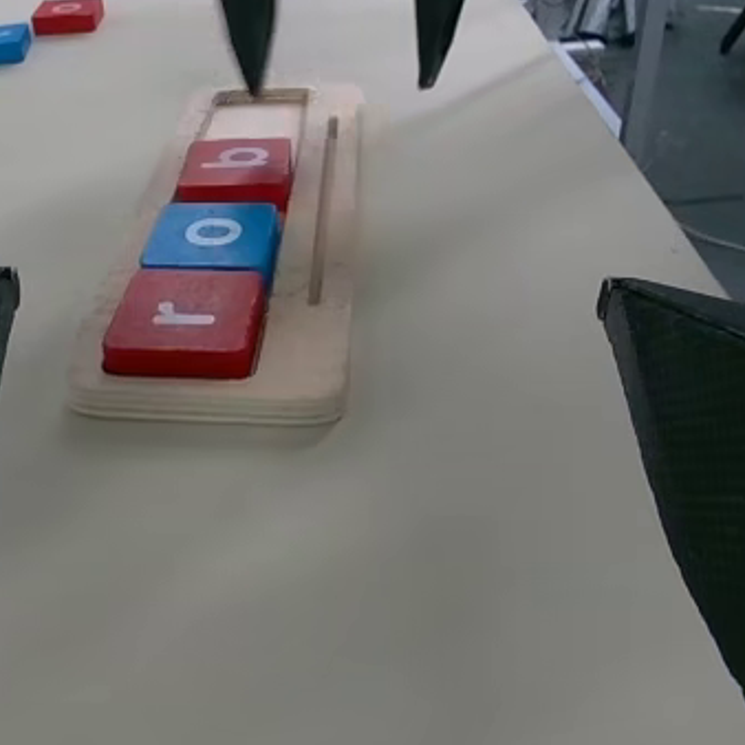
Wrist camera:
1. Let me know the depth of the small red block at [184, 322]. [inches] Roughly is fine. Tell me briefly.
Somewhere near 7 in.
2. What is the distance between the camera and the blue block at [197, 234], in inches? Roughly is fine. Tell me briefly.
Maybe 8 in.
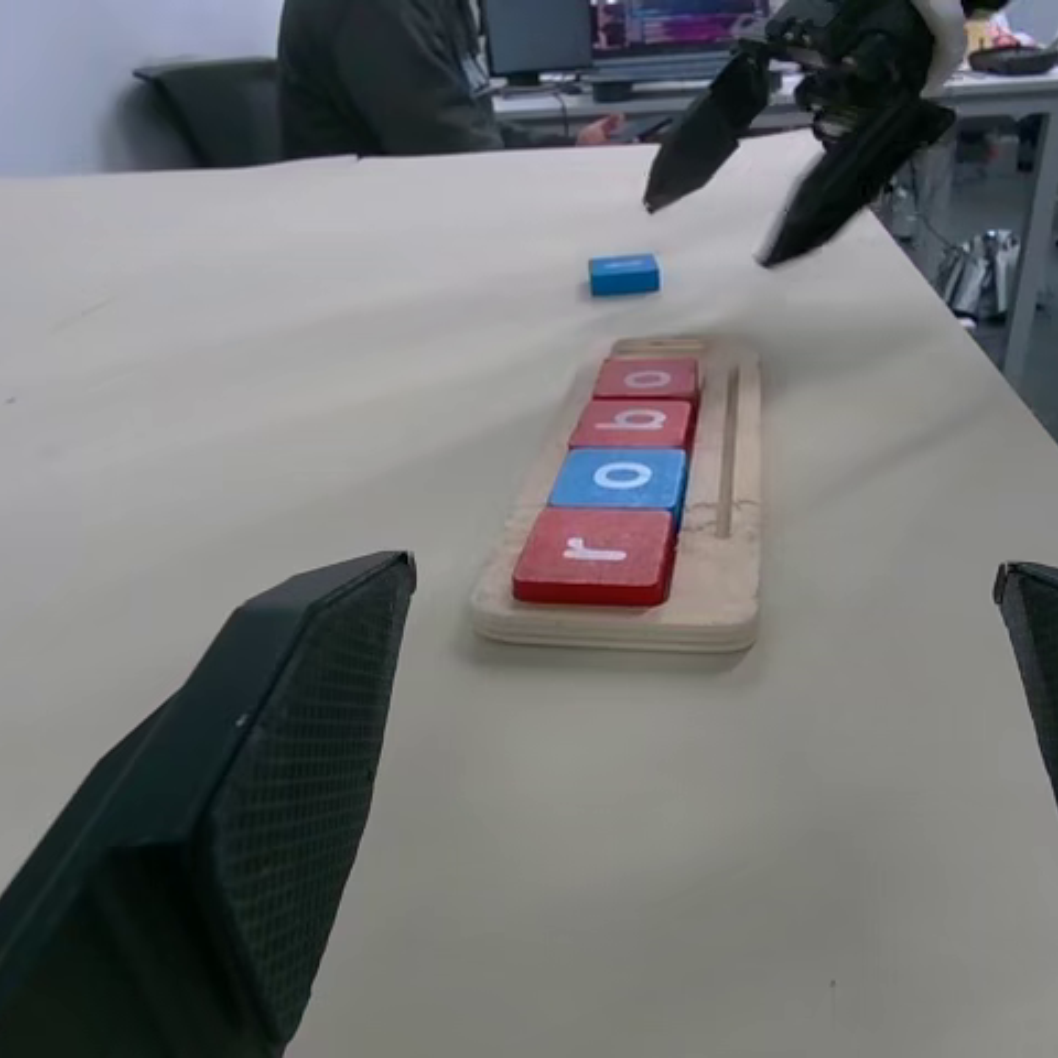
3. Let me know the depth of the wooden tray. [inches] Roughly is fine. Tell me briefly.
Somewhere near 7 in.
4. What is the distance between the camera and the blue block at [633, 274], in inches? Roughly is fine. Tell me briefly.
Maybe 14 in.
